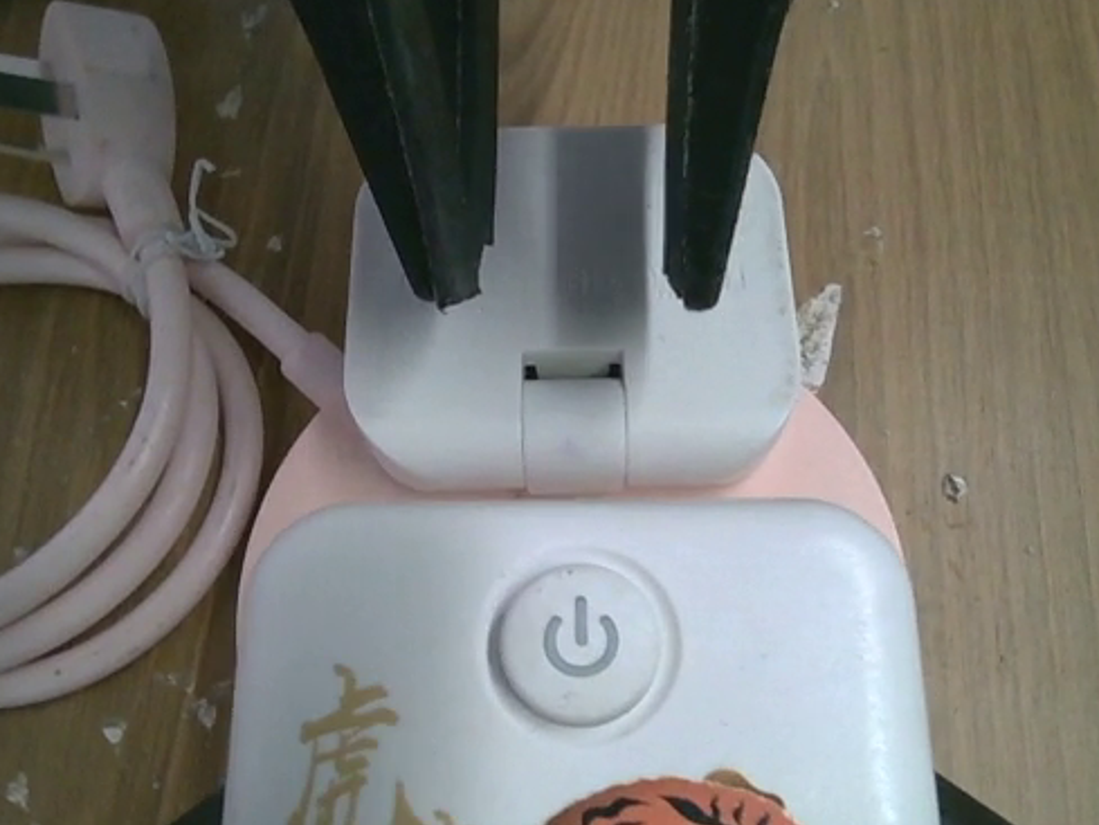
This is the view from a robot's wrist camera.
Tell me if the power button would slide into a 3 centimetres opening without touching the sides.
yes
